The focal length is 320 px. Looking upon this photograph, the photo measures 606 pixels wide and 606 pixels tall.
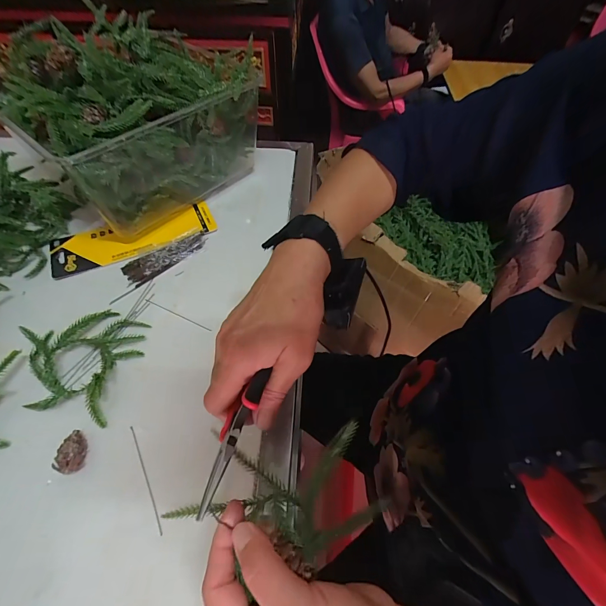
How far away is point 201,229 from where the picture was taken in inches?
18.12

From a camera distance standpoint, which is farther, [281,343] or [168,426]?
[168,426]

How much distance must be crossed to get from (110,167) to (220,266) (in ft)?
0.561

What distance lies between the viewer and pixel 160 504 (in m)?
0.279

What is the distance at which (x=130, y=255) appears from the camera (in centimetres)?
44.0

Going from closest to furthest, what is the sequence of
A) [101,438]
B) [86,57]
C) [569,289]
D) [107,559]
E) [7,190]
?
[569,289] → [107,559] → [101,438] → [86,57] → [7,190]

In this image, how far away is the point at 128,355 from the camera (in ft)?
1.159

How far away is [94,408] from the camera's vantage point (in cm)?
31.3

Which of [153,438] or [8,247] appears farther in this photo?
[8,247]

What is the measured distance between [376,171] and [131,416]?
0.336 meters

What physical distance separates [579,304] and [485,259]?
3.122ft

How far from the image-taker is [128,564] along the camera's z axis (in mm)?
256

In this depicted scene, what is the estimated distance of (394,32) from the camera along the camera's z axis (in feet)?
4.301

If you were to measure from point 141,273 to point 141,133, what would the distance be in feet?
0.548

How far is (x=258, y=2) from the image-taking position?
0.723 metres

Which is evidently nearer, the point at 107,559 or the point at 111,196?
the point at 107,559

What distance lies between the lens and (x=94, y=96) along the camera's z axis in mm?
367

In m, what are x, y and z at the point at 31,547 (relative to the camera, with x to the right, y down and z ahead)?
(-0.221, 0.199, 0.260)

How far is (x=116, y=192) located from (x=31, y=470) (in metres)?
0.312

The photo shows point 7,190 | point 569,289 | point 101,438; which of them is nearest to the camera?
point 569,289

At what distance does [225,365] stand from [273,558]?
0.117 meters

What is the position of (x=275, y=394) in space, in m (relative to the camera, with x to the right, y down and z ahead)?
(-0.020, 0.066, 0.231)

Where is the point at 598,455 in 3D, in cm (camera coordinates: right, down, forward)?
(16.8, 8.6, 18.1)
